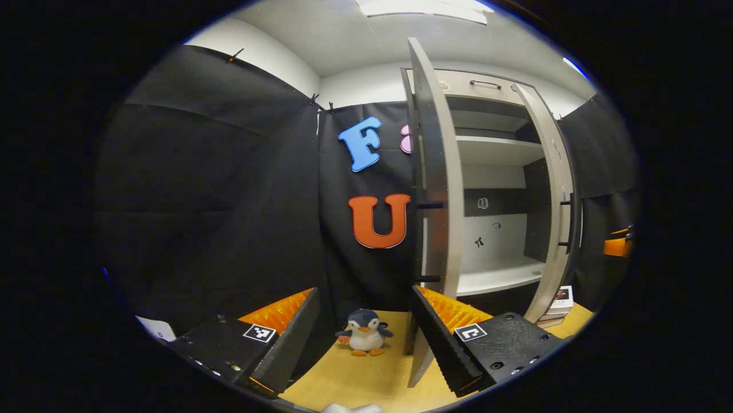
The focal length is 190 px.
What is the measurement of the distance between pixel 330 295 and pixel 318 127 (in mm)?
1209

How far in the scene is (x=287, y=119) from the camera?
0.750 m

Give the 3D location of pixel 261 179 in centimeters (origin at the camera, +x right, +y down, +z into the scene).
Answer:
(-42.7, -13.9, 66.0)

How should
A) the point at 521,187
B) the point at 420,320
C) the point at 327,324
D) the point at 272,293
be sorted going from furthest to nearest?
the point at 327,324
the point at 272,293
the point at 521,187
the point at 420,320

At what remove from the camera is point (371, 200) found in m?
1.007

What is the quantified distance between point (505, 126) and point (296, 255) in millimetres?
1139

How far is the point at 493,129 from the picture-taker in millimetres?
541

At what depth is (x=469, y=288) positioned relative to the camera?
37.3 cm

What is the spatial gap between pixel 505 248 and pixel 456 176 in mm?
655

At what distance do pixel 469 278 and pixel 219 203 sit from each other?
85.9 cm

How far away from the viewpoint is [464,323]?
0.249 feet

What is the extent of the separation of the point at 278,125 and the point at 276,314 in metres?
0.878

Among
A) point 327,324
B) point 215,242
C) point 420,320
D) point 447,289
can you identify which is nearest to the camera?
point 420,320

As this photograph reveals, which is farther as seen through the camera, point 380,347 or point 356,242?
point 356,242

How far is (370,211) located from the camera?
1.006 meters

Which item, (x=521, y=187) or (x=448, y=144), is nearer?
(x=448, y=144)

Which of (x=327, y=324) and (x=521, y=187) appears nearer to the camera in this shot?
(x=521, y=187)

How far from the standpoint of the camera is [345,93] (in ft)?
4.772

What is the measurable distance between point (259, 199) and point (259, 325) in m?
0.697

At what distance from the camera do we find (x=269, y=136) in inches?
26.40

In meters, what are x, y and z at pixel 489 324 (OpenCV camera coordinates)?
(0.067, 0.070, 0.061)

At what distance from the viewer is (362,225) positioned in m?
1.010

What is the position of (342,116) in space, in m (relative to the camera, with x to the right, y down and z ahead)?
(-0.145, -0.678, 1.043)
